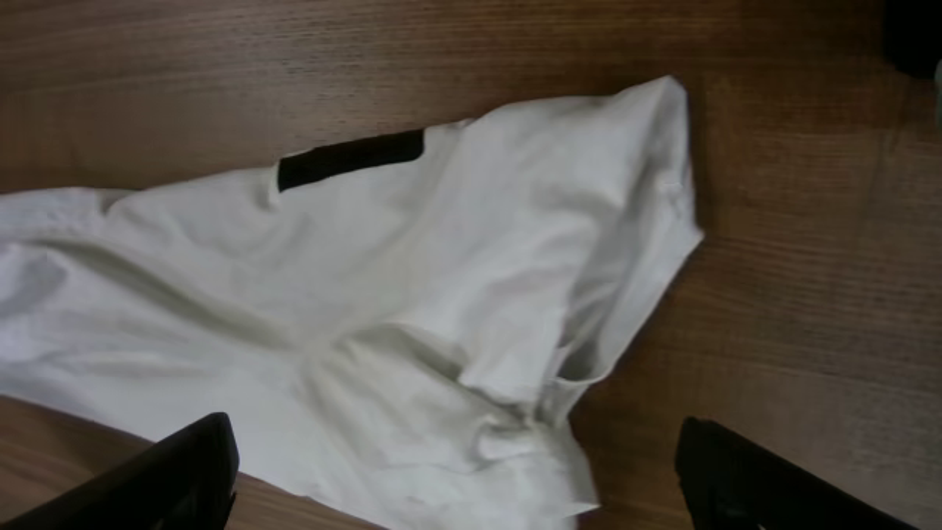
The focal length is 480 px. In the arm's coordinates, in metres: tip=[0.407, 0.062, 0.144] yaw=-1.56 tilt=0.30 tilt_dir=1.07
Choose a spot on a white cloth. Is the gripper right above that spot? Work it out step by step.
White cloth: at (390, 308)
Where the gripper would land: (541, 267)
Error right in the picture ≈ -0.081 m
Error up in the picture ≈ -0.035 m
Picture right, in the arm's axes = (cos(yaw), sin(yaw)) = (cos(-1.56), sin(-1.56)) = (0.011, -1.000)
Picture up, in the arm's axes = (-sin(yaw), cos(yaw)) = (1.000, 0.011)
Move = error right × picture right + error up × picture up = -0.081 × (0.011, -1.000) + (-0.035) × (1.000, 0.011) = (-0.036, 0.081) m
Goal = tip + move = (0.407, 0.062) + (-0.036, 0.081) = (0.371, 0.143) m
Distance to move = √((-0.036)² + 0.081²) = 0.089 m
Lined up (within 0.02 m)? 0.089 ≥ 0.02, so no
